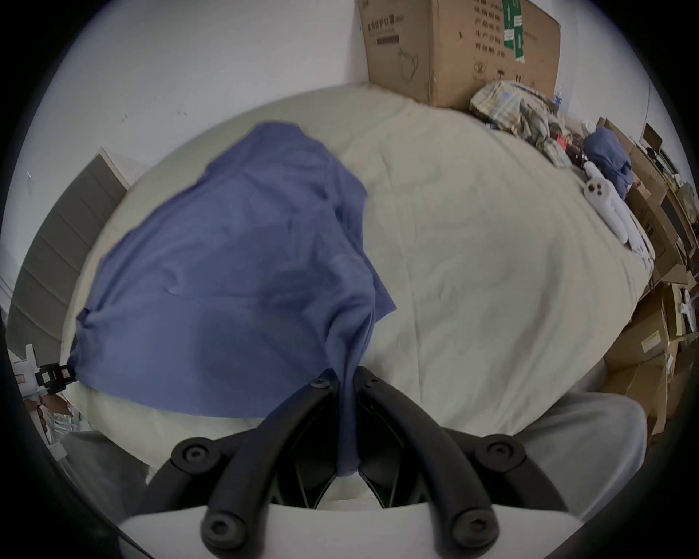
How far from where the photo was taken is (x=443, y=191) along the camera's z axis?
199 mm

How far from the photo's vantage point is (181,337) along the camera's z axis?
152 mm

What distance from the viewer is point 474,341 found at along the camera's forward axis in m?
0.125

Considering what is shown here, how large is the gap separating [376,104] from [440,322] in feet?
1.791

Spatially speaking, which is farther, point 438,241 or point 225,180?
point 225,180

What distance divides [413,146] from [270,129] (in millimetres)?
286

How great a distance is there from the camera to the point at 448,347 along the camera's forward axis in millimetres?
127

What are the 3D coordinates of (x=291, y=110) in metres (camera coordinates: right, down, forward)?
(-0.179, -0.521, 0.477)

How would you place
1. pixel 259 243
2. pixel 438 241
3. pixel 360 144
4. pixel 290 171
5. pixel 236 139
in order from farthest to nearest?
pixel 236 139
pixel 360 144
pixel 290 171
pixel 259 243
pixel 438 241

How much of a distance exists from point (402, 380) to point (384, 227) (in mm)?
128

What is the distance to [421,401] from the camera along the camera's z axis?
11.5 cm

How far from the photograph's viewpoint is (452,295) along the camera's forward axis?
0.143 m

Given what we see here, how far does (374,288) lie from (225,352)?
0.130 m

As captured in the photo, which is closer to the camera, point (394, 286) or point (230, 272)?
point (394, 286)

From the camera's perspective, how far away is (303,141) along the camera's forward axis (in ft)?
0.912

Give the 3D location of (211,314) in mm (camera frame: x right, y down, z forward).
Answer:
(-125, 31, 159)

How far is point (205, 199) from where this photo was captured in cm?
23.4

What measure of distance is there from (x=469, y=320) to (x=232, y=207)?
27.3cm

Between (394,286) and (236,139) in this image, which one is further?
(236,139)

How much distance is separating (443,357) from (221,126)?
41.65 inches

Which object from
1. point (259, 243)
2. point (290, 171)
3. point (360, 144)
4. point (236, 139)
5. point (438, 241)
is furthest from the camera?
point (236, 139)

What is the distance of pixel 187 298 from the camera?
172 millimetres

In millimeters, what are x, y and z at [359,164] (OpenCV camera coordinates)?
(12, -150, 241)
